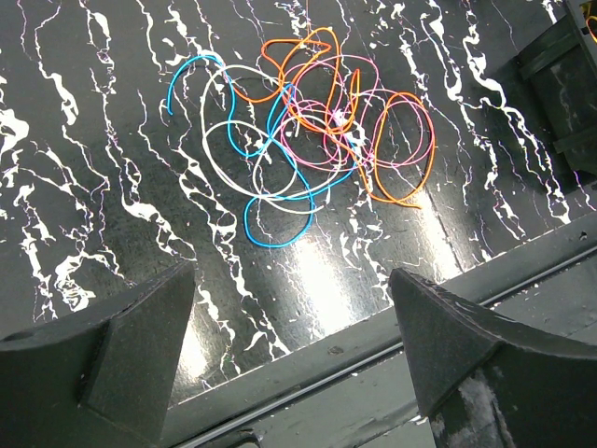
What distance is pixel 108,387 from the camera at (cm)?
The camera is 8.0 cm from pixel 108,387.
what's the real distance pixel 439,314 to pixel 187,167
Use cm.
~29.3 cm
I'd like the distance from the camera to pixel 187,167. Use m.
Roughly 0.344 m from the viewpoint.
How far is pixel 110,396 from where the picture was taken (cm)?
Pixel 110,396 sits about 8.1 cm away.
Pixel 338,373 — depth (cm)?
I'd estimate 35.0 cm.
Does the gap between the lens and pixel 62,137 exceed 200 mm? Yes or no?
Yes.
